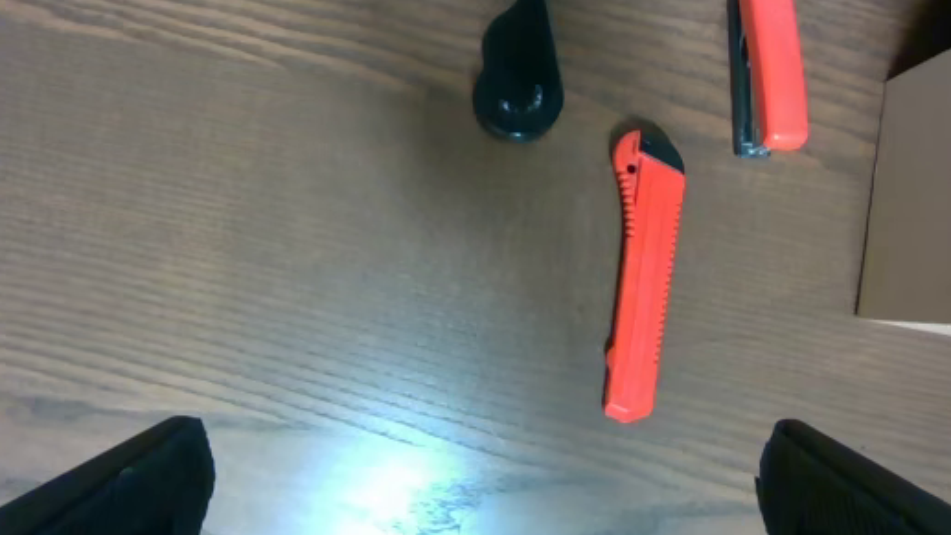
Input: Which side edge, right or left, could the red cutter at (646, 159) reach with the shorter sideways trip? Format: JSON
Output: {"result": "right"}
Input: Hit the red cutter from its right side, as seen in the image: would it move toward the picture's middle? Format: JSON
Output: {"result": "yes"}
